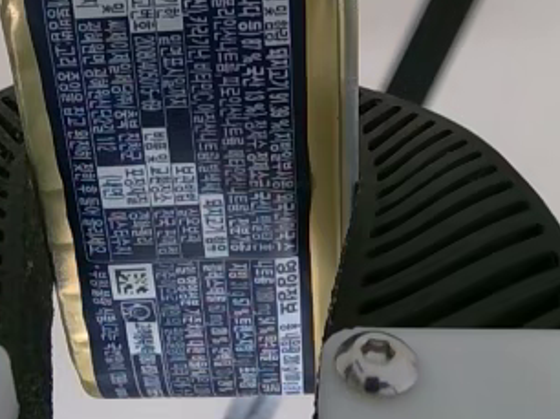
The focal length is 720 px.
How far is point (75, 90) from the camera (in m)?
0.095
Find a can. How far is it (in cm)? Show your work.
Position in the image: (178, 10)
Endpoints: (28, 152), (356, 120)
Size in pixels = √((356 − 28)² + (152 − 120)²) = 330 px
True size ≈ 4.5 cm
Distance from the camera = focal length × true size / size in pixels = 720 × 4.5 / 330 = 9.8 cm
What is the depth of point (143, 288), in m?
0.106
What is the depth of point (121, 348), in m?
0.110
